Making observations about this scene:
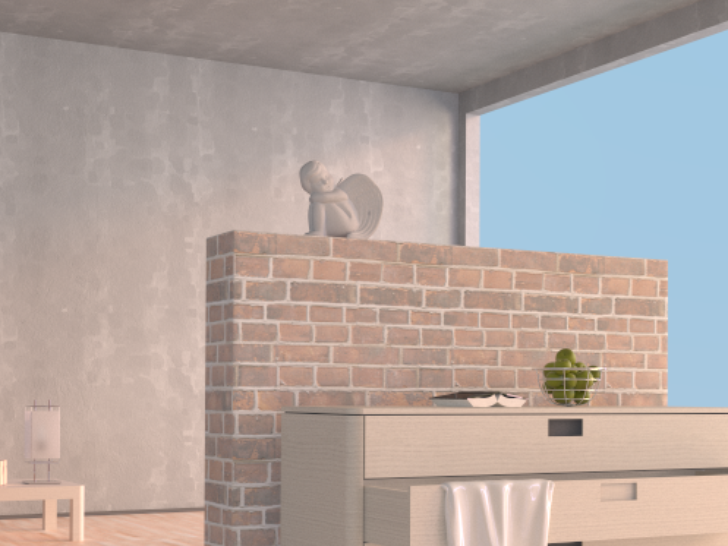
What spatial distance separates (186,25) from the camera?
660 centimetres

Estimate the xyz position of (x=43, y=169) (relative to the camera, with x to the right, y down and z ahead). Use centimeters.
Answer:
(-165, -53, 680)

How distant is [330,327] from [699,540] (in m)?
1.12

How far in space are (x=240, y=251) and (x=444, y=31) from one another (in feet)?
11.8

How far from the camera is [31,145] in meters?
6.78

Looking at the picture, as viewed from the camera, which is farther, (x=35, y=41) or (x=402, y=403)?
(x=35, y=41)

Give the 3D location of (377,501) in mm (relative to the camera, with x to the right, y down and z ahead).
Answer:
(29, 508, 2859)

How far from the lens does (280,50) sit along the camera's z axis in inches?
278

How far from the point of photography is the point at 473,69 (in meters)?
7.40

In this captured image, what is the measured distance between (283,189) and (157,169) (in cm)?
74

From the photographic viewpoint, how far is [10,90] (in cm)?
676

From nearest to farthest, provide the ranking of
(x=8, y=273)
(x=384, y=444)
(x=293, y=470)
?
1. (x=384, y=444)
2. (x=293, y=470)
3. (x=8, y=273)

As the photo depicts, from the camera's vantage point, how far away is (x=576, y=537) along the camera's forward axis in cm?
291

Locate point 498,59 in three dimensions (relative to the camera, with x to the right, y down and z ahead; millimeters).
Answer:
(736, -1158, 7175)

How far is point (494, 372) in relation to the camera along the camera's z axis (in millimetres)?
3635

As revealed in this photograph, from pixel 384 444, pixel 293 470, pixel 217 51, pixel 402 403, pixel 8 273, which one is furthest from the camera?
pixel 217 51

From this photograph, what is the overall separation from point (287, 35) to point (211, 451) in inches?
148

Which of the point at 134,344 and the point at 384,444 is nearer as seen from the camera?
the point at 384,444

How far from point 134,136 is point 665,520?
463 centimetres

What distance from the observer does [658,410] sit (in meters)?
3.32

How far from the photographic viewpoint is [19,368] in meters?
6.65

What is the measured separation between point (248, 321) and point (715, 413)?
1259 mm
